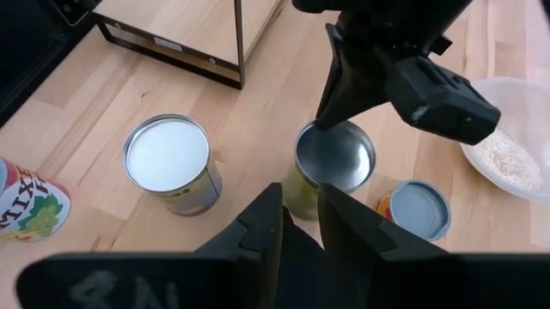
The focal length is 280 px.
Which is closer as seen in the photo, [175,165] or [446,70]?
[446,70]

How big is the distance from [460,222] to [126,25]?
1.494ft

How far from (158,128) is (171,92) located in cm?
14.0

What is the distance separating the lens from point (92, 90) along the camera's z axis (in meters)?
0.35

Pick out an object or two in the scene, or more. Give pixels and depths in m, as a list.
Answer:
- white-topped can [168,163]: 0.221 m
- blue-lidded can [414,209]: 0.290 m

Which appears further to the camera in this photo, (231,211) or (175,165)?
(231,211)

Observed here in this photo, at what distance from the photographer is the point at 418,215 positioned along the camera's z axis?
11.34 inches

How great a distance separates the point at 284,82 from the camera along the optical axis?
37.5 centimetres

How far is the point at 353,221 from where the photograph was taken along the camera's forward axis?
0.08m

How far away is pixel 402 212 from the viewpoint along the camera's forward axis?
0.937 ft

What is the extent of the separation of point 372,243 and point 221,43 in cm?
32.3

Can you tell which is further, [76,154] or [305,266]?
[76,154]

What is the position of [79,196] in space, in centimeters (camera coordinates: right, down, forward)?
(-20.7, 4.5, 29.5)

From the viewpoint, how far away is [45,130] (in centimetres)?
32.1

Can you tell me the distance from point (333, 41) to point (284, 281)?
0.675ft

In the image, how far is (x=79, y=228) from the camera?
0.925ft

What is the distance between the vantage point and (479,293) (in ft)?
0.12

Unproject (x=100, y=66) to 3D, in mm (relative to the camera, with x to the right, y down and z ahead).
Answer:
(-227, -115, 362)
